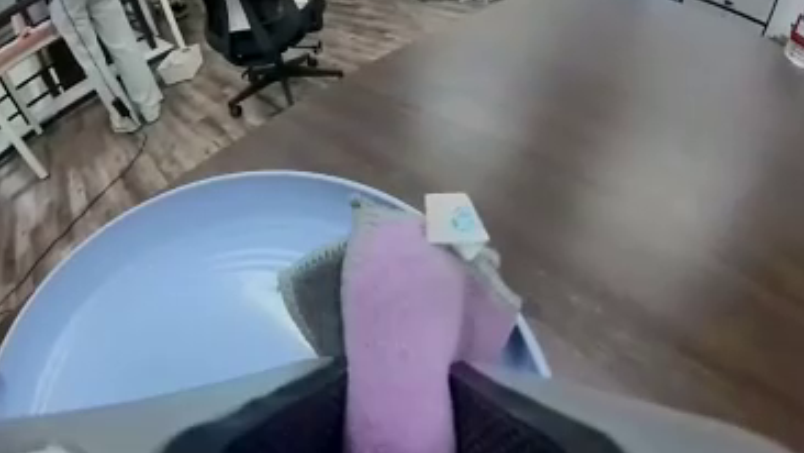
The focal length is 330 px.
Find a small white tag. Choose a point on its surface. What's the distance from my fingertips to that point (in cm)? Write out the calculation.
Where the fingertips would meet: at (372, 351), depth ≈ 10.7 cm
Small white tag: at (460, 223), depth ≈ 11.6 cm
Forward = object depth - fingertip depth = 11.6 - 10.7 = 0.9 cm
Right of the fingertips ≈ 3.1 cm
Down from the fingertips ≈ -4.3 cm
Straight-line distance = √(forward² + right² + down²) = √(0.9² + 3.1² + (-4.3)²) = 5.4 cm
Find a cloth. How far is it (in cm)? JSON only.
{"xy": [398, 284], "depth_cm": 10.6}
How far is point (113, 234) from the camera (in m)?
0.151
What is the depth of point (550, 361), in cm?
12.4
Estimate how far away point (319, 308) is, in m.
0.119
